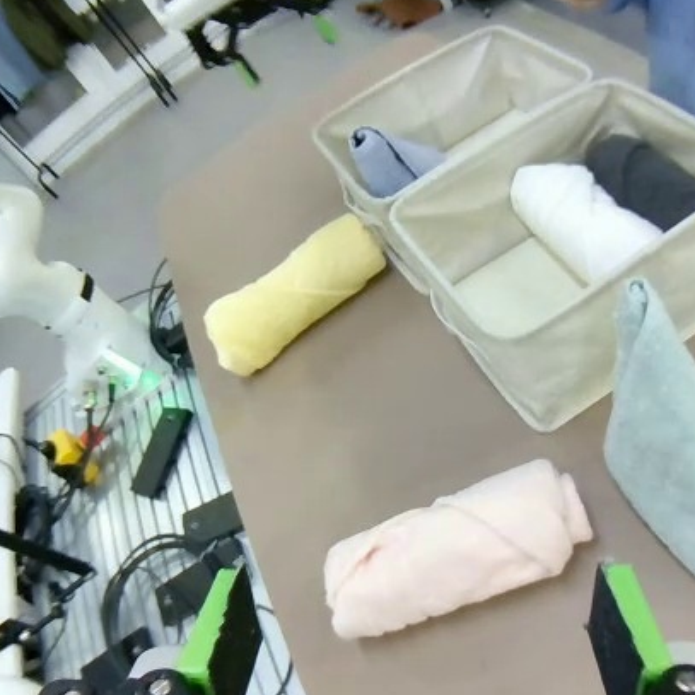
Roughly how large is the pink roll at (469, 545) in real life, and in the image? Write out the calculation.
True size ≈ 21.3 cm
Edges: (327, 599), (581, 504)
Size in the image = √((581 - 327)² + (599 - 504)²) = 271 px
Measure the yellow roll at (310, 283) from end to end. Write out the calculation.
True size ≈ 21.5 cm
Edges: (216, 350), (373, 240)
Size in the image = √((373 - 216)² + (350 - 240)²) = 192 px
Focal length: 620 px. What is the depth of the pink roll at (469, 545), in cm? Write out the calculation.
Distance from the camera = focal length × true size / size in the image = 620 × 21.3 / 271 = 48.7 cm
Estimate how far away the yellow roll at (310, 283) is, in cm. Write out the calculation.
Distance from the camera = focal length × true size / size in the image = 620 × 21.5 / 192 = 69.4 cm
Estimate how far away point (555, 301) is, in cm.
60.7
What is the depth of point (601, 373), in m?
0.507
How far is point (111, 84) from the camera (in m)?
3.538
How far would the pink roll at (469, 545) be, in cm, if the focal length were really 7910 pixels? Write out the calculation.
Distance from the camera = focal length × true size / size in the image = 7910 × 21.3 / 271 = 621.7 cm
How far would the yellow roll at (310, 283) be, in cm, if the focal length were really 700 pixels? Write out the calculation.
Distance from the camera = focal length × true size / size in the image = 700 × 21.5 / 192 = 78.4 cm
